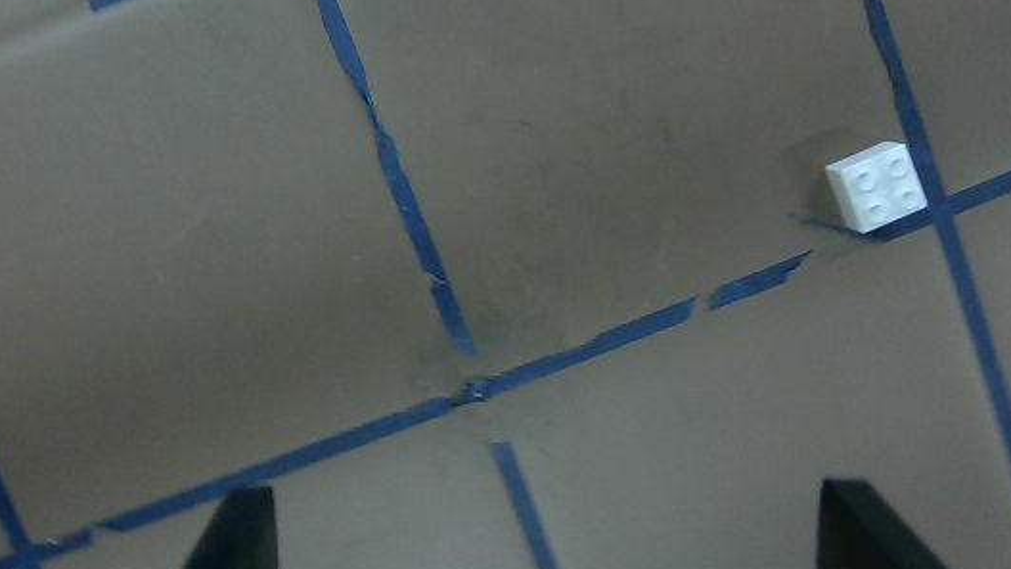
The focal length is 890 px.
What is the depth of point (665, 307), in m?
0.43
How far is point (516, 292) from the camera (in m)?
0.43
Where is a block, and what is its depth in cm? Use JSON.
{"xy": [876, 182], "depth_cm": 40.8}
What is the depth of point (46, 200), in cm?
42.5
